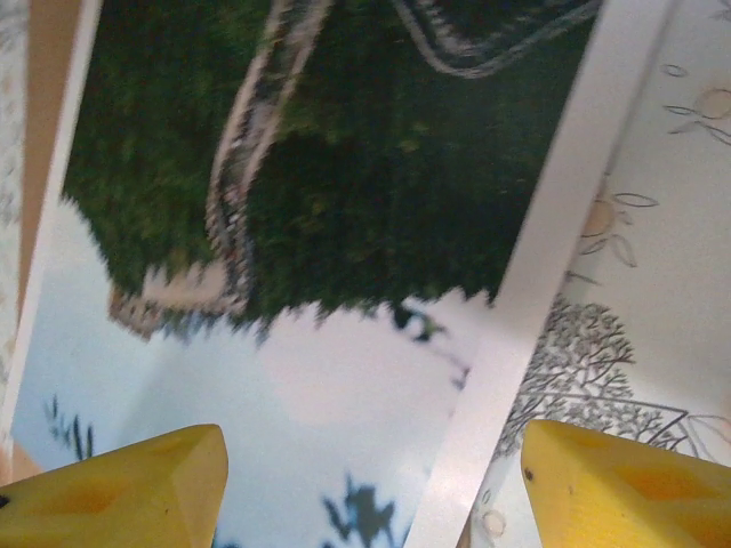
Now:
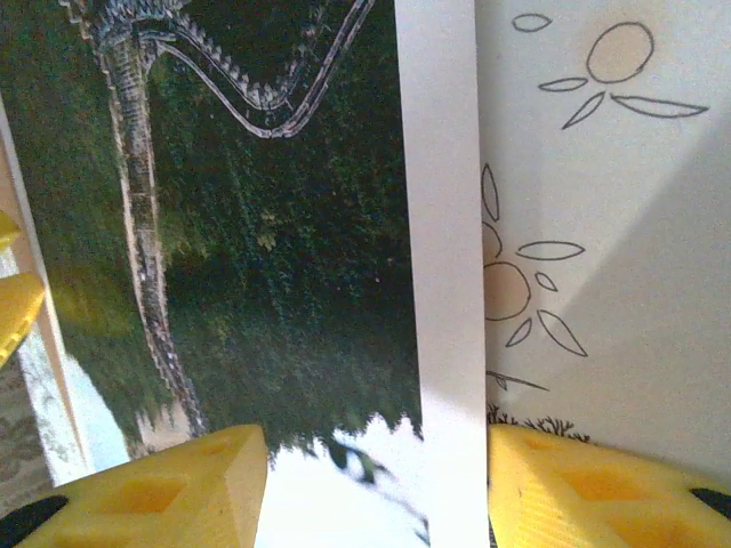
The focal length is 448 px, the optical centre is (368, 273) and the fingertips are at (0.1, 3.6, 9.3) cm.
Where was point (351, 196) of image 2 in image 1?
[505, 133]
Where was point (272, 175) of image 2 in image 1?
[438, 100]
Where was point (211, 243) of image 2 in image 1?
[344, 133]
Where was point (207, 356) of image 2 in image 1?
[285, 224]
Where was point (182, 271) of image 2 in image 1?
[294, 148]
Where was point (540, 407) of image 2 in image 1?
[592, 296]
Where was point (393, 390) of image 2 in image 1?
[481, 270]
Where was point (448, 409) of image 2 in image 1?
[523, 292]
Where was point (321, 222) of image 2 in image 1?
[469, 143]
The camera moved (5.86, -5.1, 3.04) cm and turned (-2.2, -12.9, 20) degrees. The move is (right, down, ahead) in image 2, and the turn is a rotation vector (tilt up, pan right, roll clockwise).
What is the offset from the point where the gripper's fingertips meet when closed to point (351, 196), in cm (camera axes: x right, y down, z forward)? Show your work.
Same point in image 1: (505, 133)
Lens distortion: small
Corrected for the turn = (505, 133) rotated by (2.2, 12.9, -20) degrees = (558, 40)
Shift in x = 558 − 351 = 207 px
Pixels from centre = 558 − 368 = 190 px
Depth = (focal length × move right − pixels from centre × move ahead) / shift = (448 × 5.86 − 190 × 3.04) / 207 = (2625.28 − 577.6) / 207 = 2047.68 / 207 = 9.9 cm
Right of the camera = (x − centre x) × depth / focal length = (351 − 368) × 9.9 / 448 = -0.4 cm
Down from the camera = (y − centre y) × depth / focal length = (196 − 273) × 9.9 / 448 = -1.7 cm
From the fingertips = (right, down, depth) − fingertips = (-0.4, -1.7, 9.9) − (0.1, 3.6, 9.3) = (-0.5, -5.3, 0.6) cm
Between the fingers? no
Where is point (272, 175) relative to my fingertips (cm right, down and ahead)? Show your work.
Same point in image 1: (438, 100)
Lens distortion: small
Corrected for the turn = (438, 100) rotated by (2.2, 12.9, -20) degrees = (474, 39)
Shift in x = 474 − 272 = 202 px
Pixels from centre = 474 − 368 = 106 px
Depth = (focal length × move right − pixels from centre × move ahead) / shift = (448 × 5.86 − 106 × 3.04) / 202 = (2625.28 − 322.24) / 202 = 2303.04 / 202 = 11.4 cm
Right of the camera = (x − centre x) × depth / focal length = (272 − 368) × 11.4 / 448 = -2.4 cm
Down from the camera = (y − centre y) × depth / focal length = (175 − 273) × 11.4 / 448 = -2.5 cm
From the fingertips = (right, down, depth) − fingertips = (-2.4, -2.5, 11.4) − (0.1, 3.6, 9.3) = (-2.5, -6.1, 2.1) cm
Between the fingers? no
